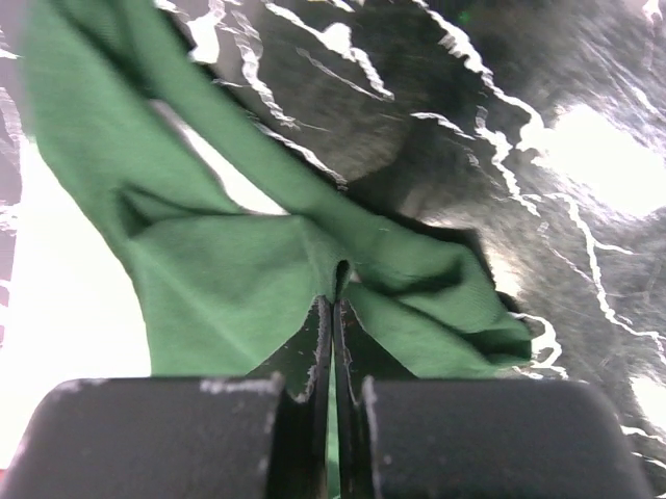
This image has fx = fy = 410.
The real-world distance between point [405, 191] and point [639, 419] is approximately 14.4 cm.
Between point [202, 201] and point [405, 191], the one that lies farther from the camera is point [202, 201].
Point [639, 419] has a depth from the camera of 17.5 cm.
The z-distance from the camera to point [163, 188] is 17.7 cm.
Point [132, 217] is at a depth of 18.6 cm.
